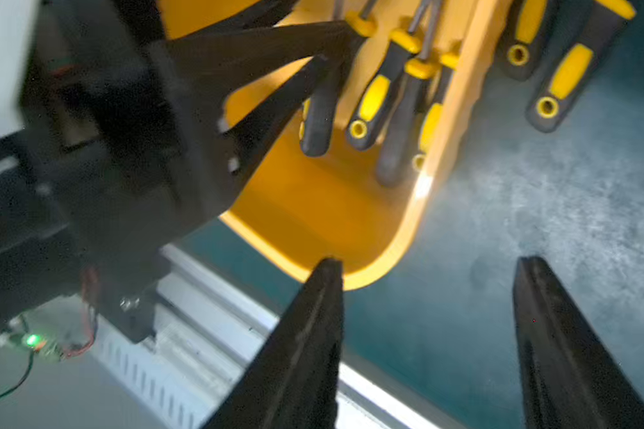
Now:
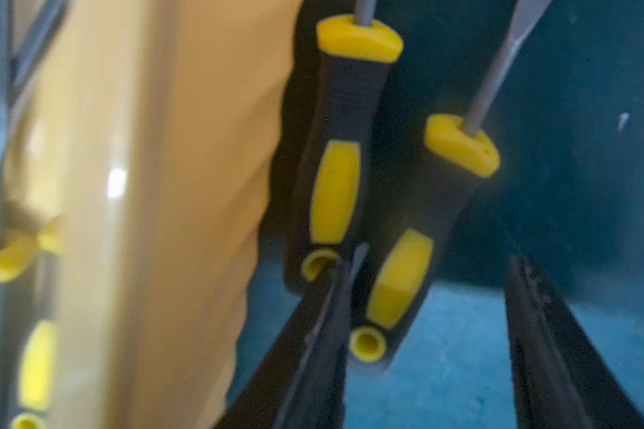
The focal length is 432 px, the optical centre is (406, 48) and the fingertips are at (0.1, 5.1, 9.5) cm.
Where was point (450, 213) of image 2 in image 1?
[603, 38]
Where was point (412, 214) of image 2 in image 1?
[580, 37]
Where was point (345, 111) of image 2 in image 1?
out of view
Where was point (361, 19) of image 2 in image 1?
out of view
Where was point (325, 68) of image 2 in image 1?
out of view
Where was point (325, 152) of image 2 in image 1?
out of view
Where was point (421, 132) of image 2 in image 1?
out of view
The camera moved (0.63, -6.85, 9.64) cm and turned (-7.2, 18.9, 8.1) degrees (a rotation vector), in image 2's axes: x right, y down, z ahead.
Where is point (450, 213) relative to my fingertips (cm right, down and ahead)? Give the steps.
In image 1: (603, 38)
Lens distortion: small
With the camera's turn undone = (603, 38) rotated by (7.2, -18.9, -8.1) degrees = (443, -30)
Parallax in y = -30 − 213 = -243 px
Pixels from centre = -30 − 48 = -78 px
Depth = (focal length × move down − pixels from centre × move ahead) ÷ parallax = (432 × (-6.85) − (-78) × 9.64) ÷ (-243) = (-2959.2 − (-751.92)) ÷ (-243) = -2207.28 ÷ (-243) = 9.1 cm
Right of the camera ≈ 0.9 cm
Down from the camera ≈ 3.2 cm
From the fingertips = (right, down, depth) − fingertips = (0.9, 3.2, 9.1) − (0.1, 5.1, 9.5) = (0.8, -1.9, -0.4) cm
Would closing now pinch that exact spot? no
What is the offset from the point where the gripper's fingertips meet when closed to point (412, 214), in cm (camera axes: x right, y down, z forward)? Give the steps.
In image 1: (580, 37)
Lens distortion: small
With the camera's turn undone = (580, 37) rotated by (7.2, -18.9, -8.1) degrees = (424, -29)
Parallax in y = -29 − 214 = -243 px
Pixels from centre = -29 − 48 = -77 px
Depth = (focal length × move down − pixels from centre × move ahead) ÷ parallax = (432 × (-6.85) − (-77) × 9.64) ÷ (-243) = (-2959.2 − (-742.28)) ÷ (-243) = -2216.92 ÷ (-243) = 9.1 cm
Right of the camera ≈ 0.1 cm
Down from the camera ≈ 3.3 cm
From the fingertips = (right, down, depth) − fingertips = (0.1, 3.3, 9.1) − (0.1, 5.1, 9.5) = (0.0, -1.8, -0.4) cm
Would closing now pinch that exact spot? maybe
